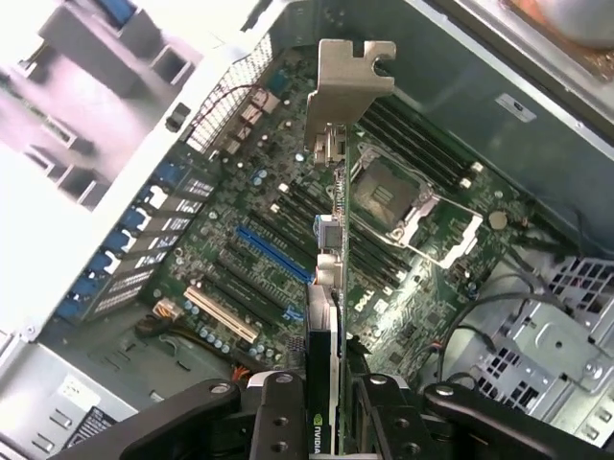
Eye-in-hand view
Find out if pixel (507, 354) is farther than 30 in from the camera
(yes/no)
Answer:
No.
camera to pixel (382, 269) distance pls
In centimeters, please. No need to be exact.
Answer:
The camera is 39 cm from pixel (382, 269).
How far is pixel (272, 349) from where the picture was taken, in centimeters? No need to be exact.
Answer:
I'd estimate 39 cm.
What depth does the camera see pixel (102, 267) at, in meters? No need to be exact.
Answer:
The depth is 0.27 m.
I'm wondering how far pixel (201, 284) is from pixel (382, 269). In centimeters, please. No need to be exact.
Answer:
approx 19 cm
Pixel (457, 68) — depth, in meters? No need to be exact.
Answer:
Its depth is about 0.29 m.
